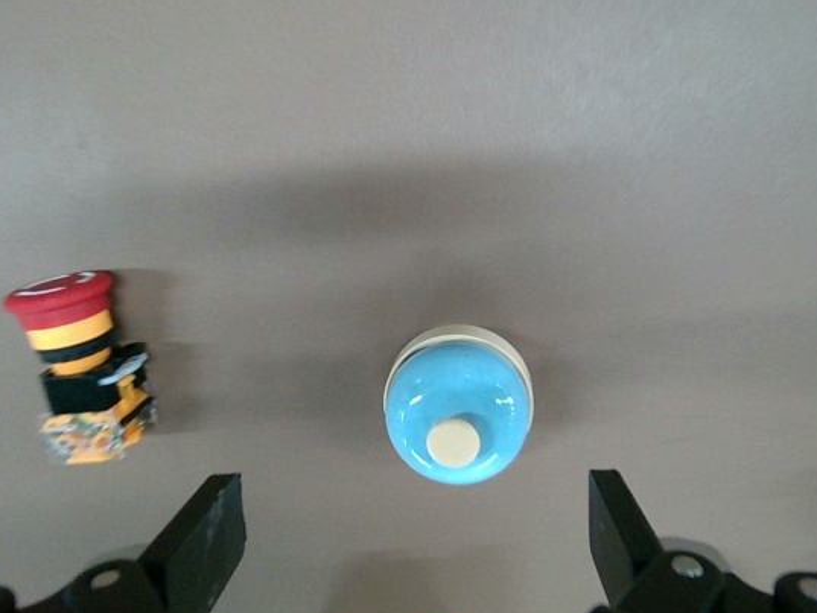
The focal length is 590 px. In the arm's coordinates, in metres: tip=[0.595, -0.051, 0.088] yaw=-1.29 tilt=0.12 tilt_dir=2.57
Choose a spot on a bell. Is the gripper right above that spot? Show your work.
Bell: at (458, 409)
Spot straight below the gripper: (437, 394)
Gap right in the picture ≈ 0.008 m
Gap up in the picture ≈ -0.005 m
Picture right, in the arm's axes = (cos(yaw), sin(yaw)) = (cos(-1.29), sin(-1.29)) = (0.277, -0.961)
Picture up, in the arm's axes = (-sin(yaw), cos(yaw)) = (0.961, 0.277)
Move = gap right × picture right + gap up × picture up = 0.008 × (0.277, -0.961) + (-0.005) × (0.961, 0.277) = (-0.003, -0.009) m
Target = tip + move = (0.595, -0.051) + (-0.003, -0.009) = (0.592, -0.060) m
Distance to move = √((-0.003)² + (-0.009)²) = 0.009 m
Lined up (within 0.02 m)? 0.009 < 0.02, so yes
